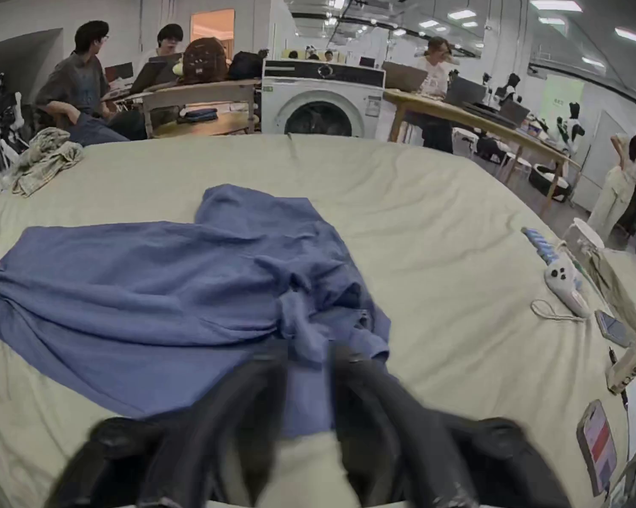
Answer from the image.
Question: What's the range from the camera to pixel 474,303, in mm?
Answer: around 274 mm

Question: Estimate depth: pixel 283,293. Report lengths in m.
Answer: around 0.229 m

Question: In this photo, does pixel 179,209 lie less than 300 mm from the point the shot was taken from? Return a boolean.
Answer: false

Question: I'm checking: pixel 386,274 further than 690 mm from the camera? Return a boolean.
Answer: false

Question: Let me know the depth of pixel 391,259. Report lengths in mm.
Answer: around 322 mm

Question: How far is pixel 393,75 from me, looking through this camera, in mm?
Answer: around 1151 mm

